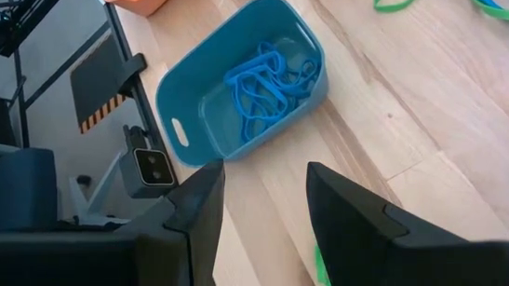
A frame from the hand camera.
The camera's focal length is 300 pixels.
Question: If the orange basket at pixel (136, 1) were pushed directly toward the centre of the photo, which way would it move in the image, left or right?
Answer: right

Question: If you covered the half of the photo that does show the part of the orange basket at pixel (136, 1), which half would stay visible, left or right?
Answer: right

